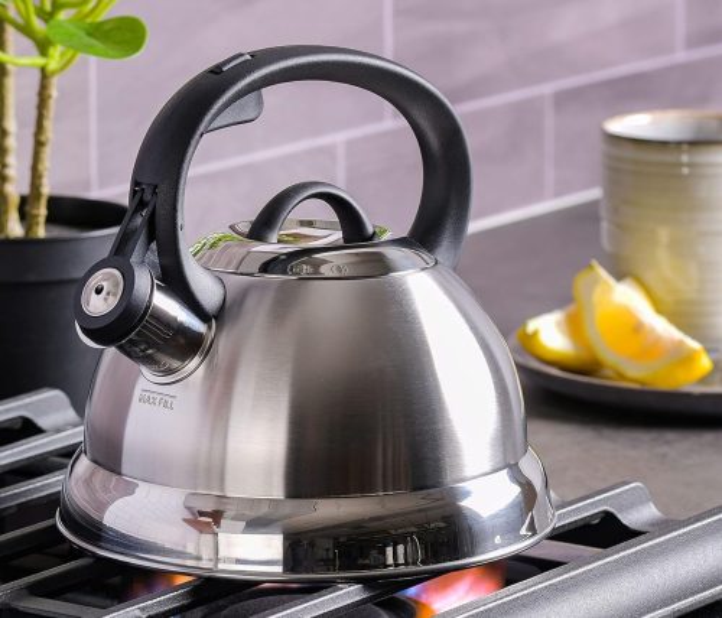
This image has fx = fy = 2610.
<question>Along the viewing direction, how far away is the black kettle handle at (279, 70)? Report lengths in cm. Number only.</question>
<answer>108</answer>
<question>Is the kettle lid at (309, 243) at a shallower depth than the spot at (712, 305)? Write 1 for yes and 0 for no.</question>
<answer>1</answer>
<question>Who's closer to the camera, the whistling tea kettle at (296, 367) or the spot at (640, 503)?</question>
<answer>whistling tea kettle at (296, 367)</answer>
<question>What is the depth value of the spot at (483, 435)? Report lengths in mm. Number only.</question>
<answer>1099</answer>
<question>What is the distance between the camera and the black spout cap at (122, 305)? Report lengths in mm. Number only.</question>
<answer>1029</answer>
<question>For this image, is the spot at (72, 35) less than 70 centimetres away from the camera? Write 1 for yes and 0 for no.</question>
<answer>0</answer>
